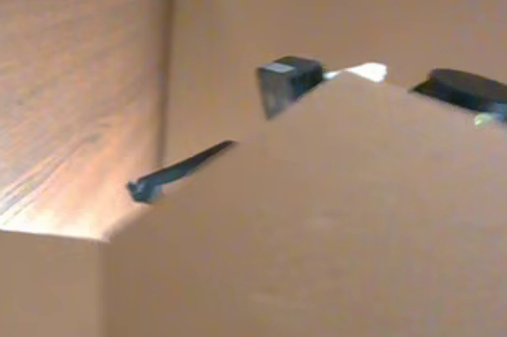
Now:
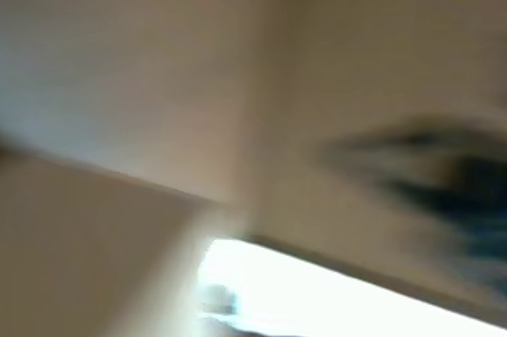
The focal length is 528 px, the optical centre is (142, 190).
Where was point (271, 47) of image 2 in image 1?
[147, 82]
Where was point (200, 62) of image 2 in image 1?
[70, 111]
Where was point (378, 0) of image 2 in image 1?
[241, 26]
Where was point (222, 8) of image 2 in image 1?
[86, 58]
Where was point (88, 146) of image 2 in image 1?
out of view
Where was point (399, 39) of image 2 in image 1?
[265, 59]
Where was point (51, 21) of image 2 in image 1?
out of view
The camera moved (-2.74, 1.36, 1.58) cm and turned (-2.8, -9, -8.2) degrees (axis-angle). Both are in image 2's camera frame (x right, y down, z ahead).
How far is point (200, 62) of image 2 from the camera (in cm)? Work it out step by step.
Match in image 1: (70, 111)
Lens distortion: small
Without the rotation = (70, 111) rotated by (2.8, 9, 8.2) degrees = (167, 82)
Parallax in x = 167 - 200 = -33 px
Pixels from centre = 167 - 142 = 25 px
Depth = (focal length * move right - pixels from centre * move ahead) / parallax = (528 * (-2.74) - 25 * 1.58) / (-33) = (-1446.72 - 39.5) / (-33) = -1486.22 / (-33) = 45.0 cm
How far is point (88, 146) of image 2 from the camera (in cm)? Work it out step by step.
Match in image 1: out of view, so can't triangulate
Depth by eye ~ 30.8 cm
